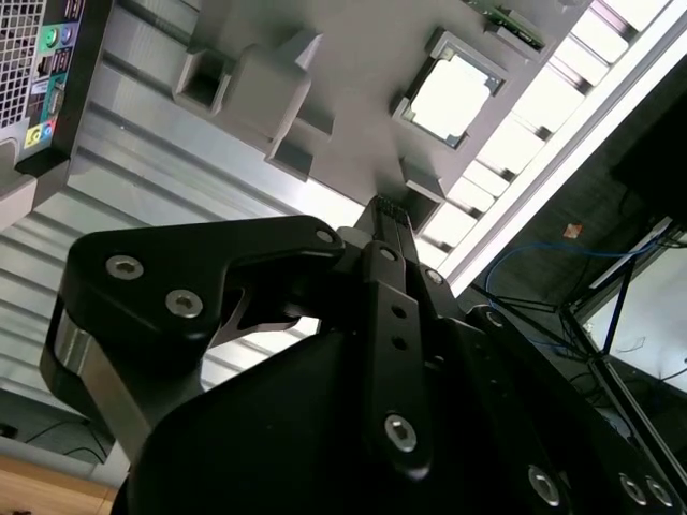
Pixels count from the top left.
In the depth comparison of the surface at (106, 73) and the surface at (675, 268), the closer one is the surface at (106, 73).
The nearer to the camera, of the surface at (236, 320) and the surface at (72, 42), is the surface at (236, 320).
Between the surface at (576, 74) and the surface at (293, 41), the one lying at greater depth is the surface at (576, 74).
The estimated depth of the surface at (434, 214) from the camera is 31 centimetres.
